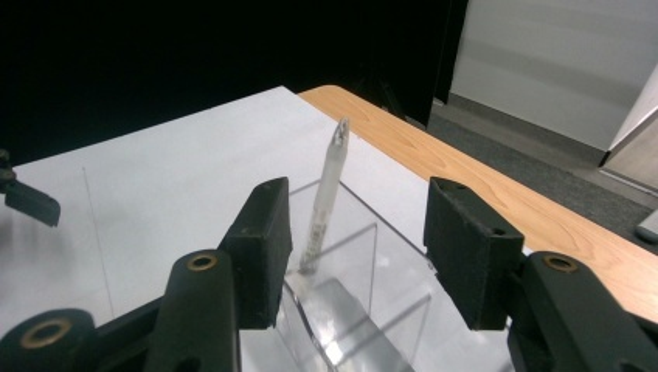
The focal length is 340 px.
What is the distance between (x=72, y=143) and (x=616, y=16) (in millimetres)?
1710

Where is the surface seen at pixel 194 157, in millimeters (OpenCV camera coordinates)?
(-158, -35, 400)

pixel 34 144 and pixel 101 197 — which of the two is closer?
pixel 101 197

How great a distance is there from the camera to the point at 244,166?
0.384 m

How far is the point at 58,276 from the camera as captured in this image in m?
0.278

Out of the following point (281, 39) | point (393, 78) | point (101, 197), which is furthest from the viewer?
point (393, 78)

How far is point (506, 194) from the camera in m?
0.358

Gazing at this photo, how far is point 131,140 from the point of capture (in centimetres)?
43.3

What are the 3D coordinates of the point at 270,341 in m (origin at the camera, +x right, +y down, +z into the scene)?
(-0.038, 0.105, 0.227)

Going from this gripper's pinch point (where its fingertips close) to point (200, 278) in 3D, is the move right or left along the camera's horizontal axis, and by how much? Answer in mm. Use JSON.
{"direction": "left", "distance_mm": 33}

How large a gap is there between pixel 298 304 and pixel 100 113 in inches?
34.76

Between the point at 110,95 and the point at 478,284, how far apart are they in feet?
3.086

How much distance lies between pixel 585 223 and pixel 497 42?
147.5 centimetres

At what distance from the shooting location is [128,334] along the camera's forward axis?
0.198 ft

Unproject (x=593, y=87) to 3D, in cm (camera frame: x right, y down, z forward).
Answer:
(102.5, -38.2, 128.6)

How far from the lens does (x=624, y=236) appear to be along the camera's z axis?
1114mm

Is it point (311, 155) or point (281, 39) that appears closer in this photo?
point (311, 155)

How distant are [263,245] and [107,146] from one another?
1.458 ft

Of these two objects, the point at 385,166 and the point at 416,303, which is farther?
the point at 385,166

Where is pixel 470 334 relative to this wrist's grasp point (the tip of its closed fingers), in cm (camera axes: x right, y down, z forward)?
(8.7, 9.0, 11.1)

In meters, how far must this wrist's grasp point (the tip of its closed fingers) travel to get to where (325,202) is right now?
0.080

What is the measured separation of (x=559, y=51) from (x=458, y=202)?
5.324 ft

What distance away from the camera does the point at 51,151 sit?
77.8cm

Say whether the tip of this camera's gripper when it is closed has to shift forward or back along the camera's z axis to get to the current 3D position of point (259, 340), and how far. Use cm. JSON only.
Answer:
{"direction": "forward", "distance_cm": 11.6}

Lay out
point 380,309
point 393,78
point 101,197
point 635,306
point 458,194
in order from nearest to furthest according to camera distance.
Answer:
point 458,194
point 380,309
point 635,306
point 101,197
point 393,78

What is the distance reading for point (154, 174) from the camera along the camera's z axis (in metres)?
0.378

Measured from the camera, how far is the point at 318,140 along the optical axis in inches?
16.62
